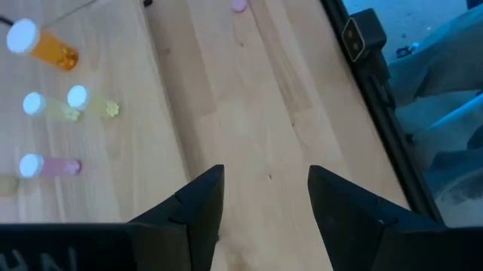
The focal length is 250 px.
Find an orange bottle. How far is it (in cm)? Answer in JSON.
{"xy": [32, 41], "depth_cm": 30.9}
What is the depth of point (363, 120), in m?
0.313
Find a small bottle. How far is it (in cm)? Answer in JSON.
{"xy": [38, 165], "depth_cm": 28.2}
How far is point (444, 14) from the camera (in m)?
1.073
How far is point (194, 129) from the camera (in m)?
0.360
